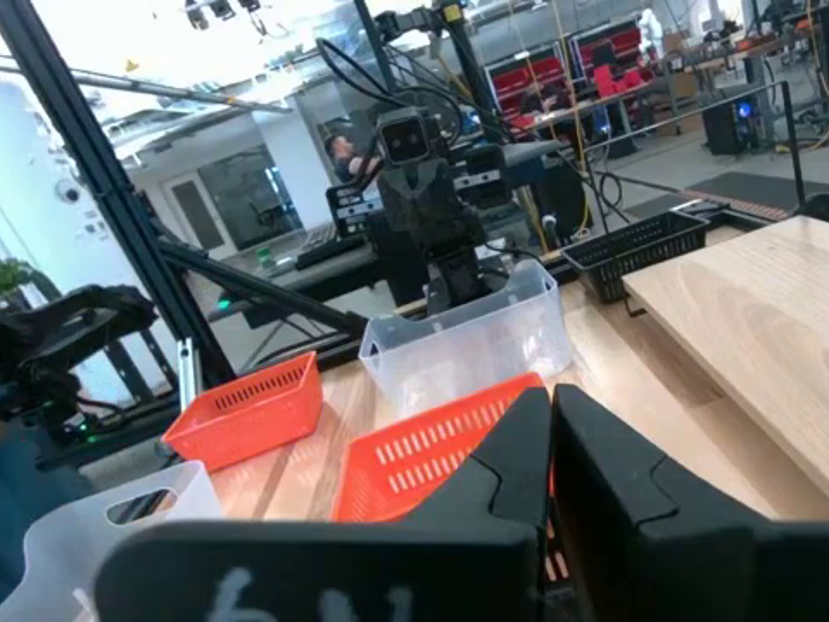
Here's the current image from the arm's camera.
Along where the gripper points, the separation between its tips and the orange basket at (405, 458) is 10.9 in.
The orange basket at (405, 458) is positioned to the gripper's left.
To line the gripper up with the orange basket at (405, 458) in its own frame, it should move 3.3 in left and 8.1 in down.
